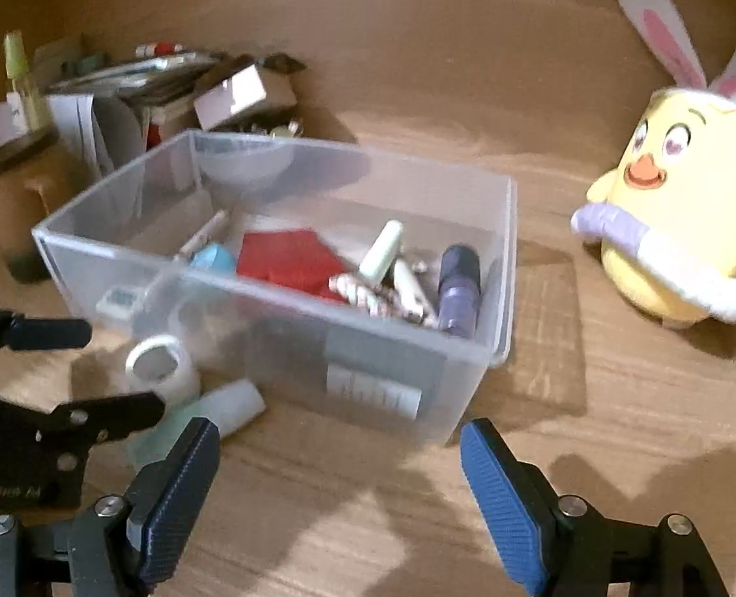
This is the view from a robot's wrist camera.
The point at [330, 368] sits 16.6 centimetres from the camera.
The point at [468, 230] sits 27.5 centimetres from the camera.
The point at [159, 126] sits 30.5 centimetres from the camera.
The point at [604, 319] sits 25.6 centimetres from the camera.
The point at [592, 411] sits 19.7 centimetres from the camera.
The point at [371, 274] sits 24.2 centimetres from the camera.
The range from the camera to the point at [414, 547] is 14.3 centimetres.
